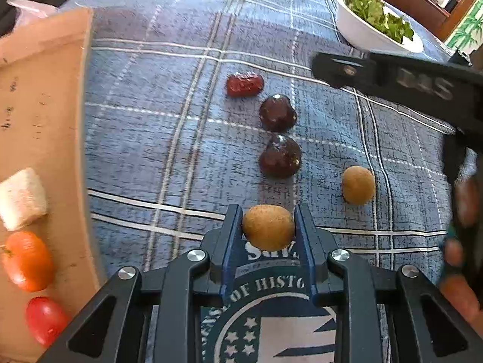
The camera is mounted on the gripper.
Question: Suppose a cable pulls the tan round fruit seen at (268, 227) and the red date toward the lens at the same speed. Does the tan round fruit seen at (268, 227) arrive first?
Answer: yes

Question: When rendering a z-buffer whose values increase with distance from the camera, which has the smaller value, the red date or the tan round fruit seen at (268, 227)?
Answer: the tan round fruit

